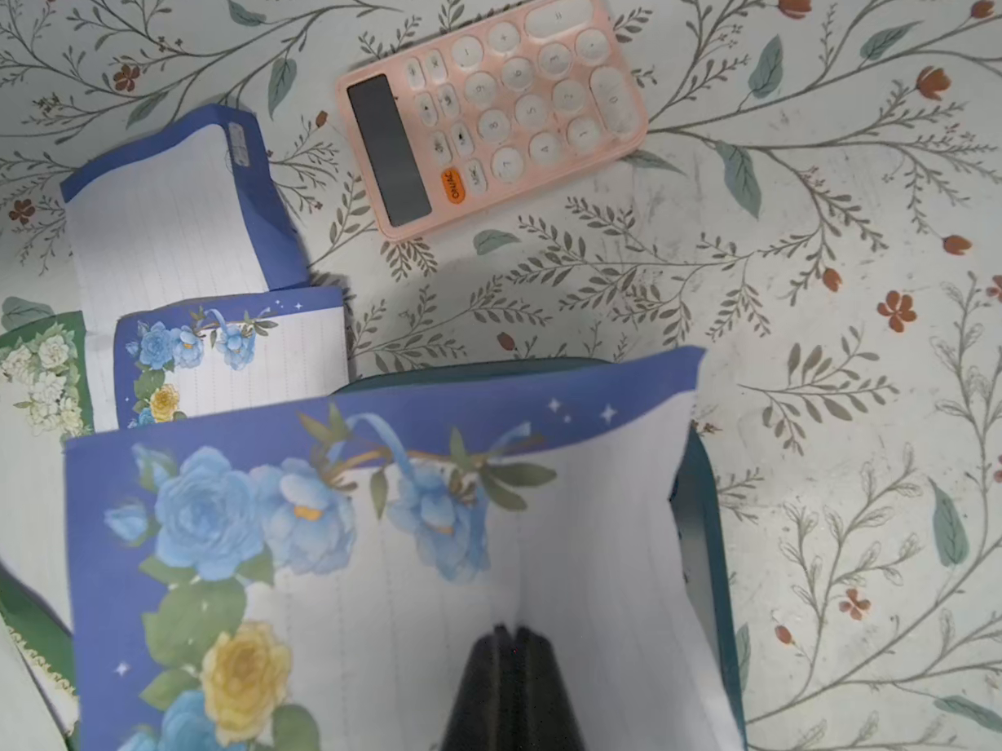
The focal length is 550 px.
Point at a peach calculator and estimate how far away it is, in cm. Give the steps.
Pixel: (496, 110)
Edge pixels: (359, 162), (625, 61)
Size in the image = √((625 - 359)² + (162 - 61)²) = 285 px
Real size ≈ 13.9 cm
Depth = focal length × real size / size in the image = 550 × 13.9 / 285 = 26.8 cm
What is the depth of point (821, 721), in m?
0.239
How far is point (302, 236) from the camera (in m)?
0.289
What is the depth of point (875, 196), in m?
0.261
